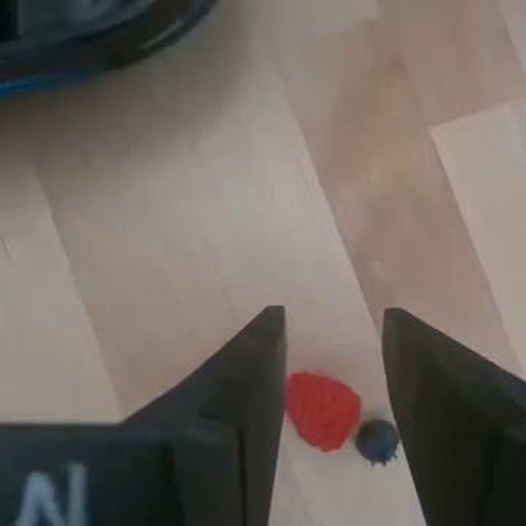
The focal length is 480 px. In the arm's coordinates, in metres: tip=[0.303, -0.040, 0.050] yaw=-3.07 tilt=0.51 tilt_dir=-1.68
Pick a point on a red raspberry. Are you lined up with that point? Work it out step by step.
Red raspberry: pixel (322, 409)
Going straight down, the gripper lands at: (304, 339)
Offset right in the picture ≈ 0.004 m
Offset up in the picture ≈ -0.023 m
Picture right, in the arm's axes = (cos(yaw), sin(yaw)) = (cos(-3.07), sin(-3.07)) = (-0.997, -0.072)
Picture up, in the arm's axes = (-sin(yaw), cos(yaw)) = (0.072, -0.997)
Move = offset right × picture right + offset up × picture up = 0.004 × (-0.997, -0.072) + (-0.023) × (0.072, -0.997) = (-0.006, 0.023) m
New position = tip + move = (0.303, -0.040) + (-0.006, 0.023) = (0.297, -0.017) m
Distance to move = √((-0.006)² + 0.023²) = 0.024 m
Lined up (within 0.02 m)? 0.024 ≥ 0.02, so no
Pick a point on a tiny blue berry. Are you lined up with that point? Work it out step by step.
Tiny blue berry: pixel (376, 440)
Going straight down, the gripper lands at: (304, 339)
Offset right in the picture ≈ 0.025 m
Offset up in the picture ≈ -0.035 m
Picture right, in the arm's axes = (cos(yaw), sin(yaw)) = (cos(-3.07), sin(-3.07)) = (-0.997, -0.072)
Picture up, in the arm's axes = (-sin(yaw), cos(yaw)) = (0.072, -0.997)
Move = offset right × picture right + offset up × picture up = 0.025 × (-0.997, -0.072) + (-0.035) × (0.072, -0.997) = (-0.027, 0.033) m
New position = tip + move = (0.303, -0.040) + (-0.027, 0.033) = (0.276, -0.007) m
Distance to move = √((-0.027)² + 0.033²) = 0.043 m
Lined up (within 0.02 m)? 0.043 ≥ 0.02, so no
